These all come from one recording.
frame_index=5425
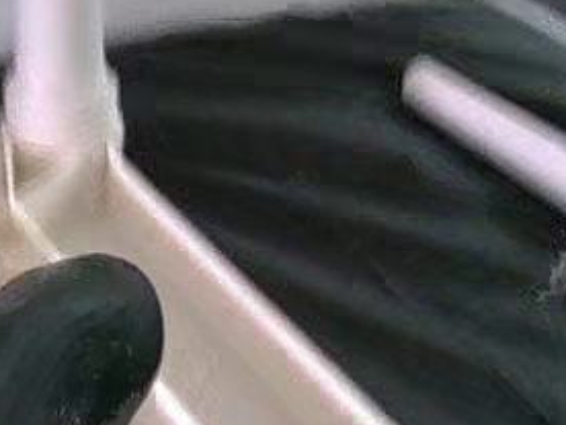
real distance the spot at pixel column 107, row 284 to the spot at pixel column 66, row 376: 1.7 cm
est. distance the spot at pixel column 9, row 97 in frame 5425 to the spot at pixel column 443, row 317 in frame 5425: 21.2 cm
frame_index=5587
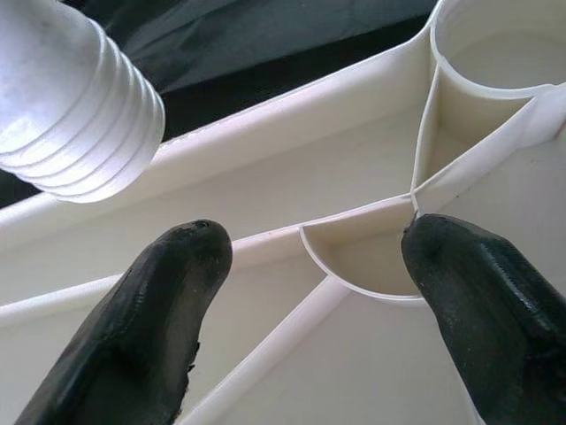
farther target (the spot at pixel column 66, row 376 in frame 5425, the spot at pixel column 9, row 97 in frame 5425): the spot at pixel column 9, row 97 in frame 5425
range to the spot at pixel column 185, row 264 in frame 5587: 7.6 cm
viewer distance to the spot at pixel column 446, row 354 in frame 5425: 36.1 cm
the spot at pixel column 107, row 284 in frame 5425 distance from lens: 8.9 cm
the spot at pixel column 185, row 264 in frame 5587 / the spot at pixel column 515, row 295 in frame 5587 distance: 6.2 cm
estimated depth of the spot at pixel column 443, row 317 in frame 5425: 38.6 cm
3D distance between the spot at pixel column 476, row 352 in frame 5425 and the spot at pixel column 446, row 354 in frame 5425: 1.5 cm
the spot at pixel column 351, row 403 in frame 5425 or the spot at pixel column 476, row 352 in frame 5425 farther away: the spot at pixel column 476, row 352 in frame 5425
